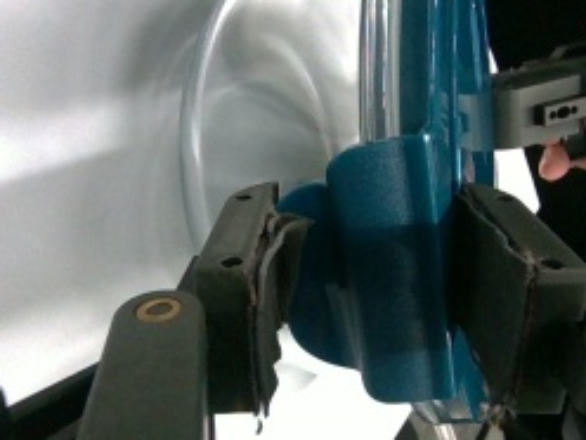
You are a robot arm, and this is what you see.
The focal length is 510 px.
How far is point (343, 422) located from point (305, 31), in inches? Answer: 6.5
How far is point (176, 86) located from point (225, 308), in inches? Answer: 4.6
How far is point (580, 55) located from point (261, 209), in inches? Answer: 8.5
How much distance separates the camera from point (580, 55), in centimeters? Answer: 23.7
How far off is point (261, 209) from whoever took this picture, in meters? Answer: 0.097
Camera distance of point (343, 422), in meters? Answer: 0.201
